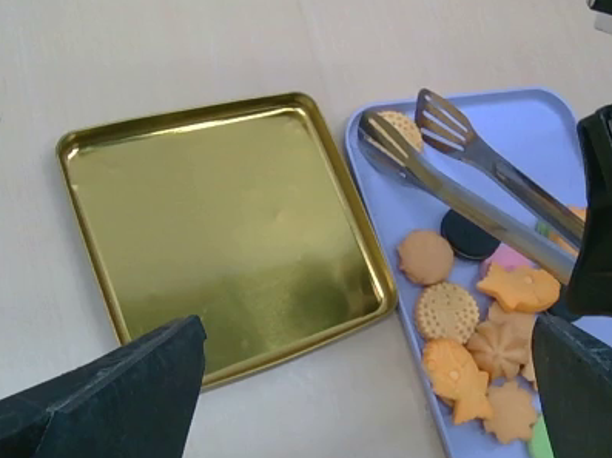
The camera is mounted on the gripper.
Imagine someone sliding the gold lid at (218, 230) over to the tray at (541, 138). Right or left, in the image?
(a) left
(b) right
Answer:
b
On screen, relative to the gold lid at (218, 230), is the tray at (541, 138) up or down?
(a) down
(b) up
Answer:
b
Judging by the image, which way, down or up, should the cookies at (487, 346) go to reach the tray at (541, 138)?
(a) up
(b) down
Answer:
a
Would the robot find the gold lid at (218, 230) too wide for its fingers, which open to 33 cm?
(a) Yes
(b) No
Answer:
b
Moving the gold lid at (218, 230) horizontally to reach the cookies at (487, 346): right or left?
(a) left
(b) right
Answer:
b
